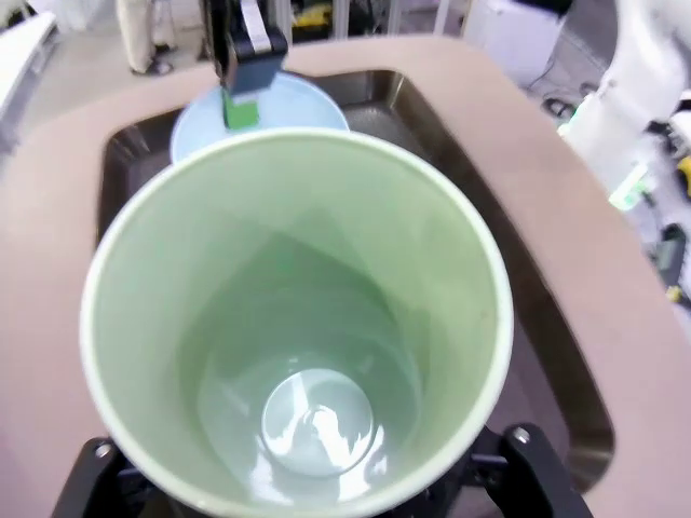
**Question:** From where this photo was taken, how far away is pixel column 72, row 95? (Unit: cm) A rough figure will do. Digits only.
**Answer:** 184

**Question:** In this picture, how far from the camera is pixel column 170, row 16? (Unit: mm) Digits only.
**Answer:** 2212

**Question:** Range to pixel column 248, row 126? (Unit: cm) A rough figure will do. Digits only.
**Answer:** 27

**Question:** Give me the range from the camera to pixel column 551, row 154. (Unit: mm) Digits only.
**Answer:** 346

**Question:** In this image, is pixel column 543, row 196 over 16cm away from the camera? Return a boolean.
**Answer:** true

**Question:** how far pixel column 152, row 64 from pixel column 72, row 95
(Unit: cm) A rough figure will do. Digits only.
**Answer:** 55

